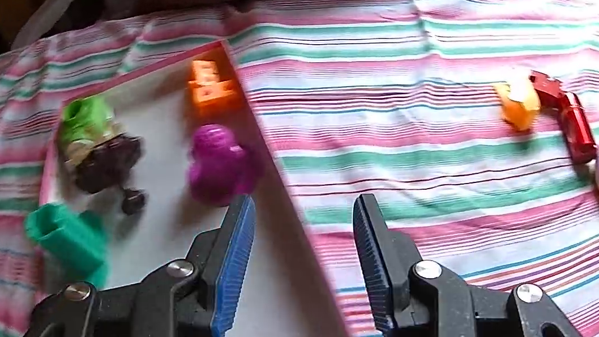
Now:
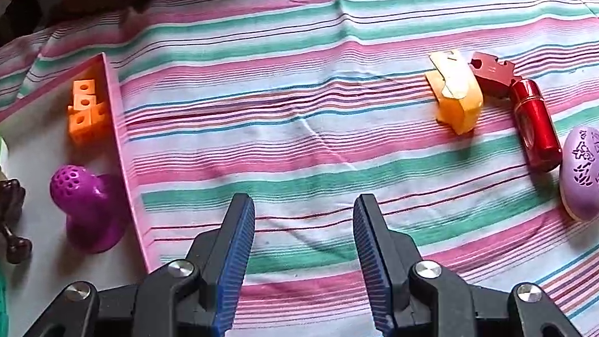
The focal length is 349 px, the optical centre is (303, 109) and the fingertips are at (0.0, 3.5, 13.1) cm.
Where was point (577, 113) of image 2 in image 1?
out of view
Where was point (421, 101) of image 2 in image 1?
[491, 105]
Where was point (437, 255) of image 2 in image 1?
[508, 215]
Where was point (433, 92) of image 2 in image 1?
[499, 98]
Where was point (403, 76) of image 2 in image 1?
[477, 85]
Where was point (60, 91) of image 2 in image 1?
[172, 70]
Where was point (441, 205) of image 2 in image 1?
[509, 180]
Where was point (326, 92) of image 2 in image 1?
[419, 91]
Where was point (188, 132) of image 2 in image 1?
[308, 112]
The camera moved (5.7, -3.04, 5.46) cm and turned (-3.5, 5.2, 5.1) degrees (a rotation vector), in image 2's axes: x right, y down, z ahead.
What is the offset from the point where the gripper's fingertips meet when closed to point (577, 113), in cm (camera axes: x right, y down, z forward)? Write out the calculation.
In image 1: out of view, so can't triangulate
Depth by eye ≈ 21.9 cm
Right of the camera ≈ 22.2 cm
Down from the camera ≈ 0.3 cm
Offset = (right, down, depth) − fingertips = (22.2, 0.3, 21.9) − (0.0, 3.5, 13.1) = (22.2, -3.2, 8.8) cm
If I closed now, would that point be between the fingertips? no
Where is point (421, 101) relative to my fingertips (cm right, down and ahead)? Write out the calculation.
In image 1: (491, 105)
Lens distortion: too large to triangulate
Depth by eye ≈ 24.3 cm
Right of the camera ≈ 8.6 cm
Down from the camera ≈ -0.6 cm
Offset = (right, down, depth) − fingertips = (8.6, -0.6, 24.3) − (0.0, 3.5, 13.1) = (8.6, -4.1, 11.2) cm
If I closed now, would that point be between the fingertips? no
